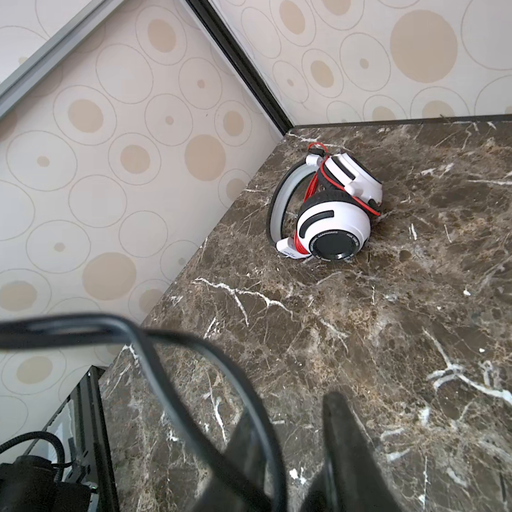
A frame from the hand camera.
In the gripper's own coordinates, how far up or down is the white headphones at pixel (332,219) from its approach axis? down by 6.8 cm
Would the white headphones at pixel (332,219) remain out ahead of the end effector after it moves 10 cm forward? yes
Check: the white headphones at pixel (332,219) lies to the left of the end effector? no
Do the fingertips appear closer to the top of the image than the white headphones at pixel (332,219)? no
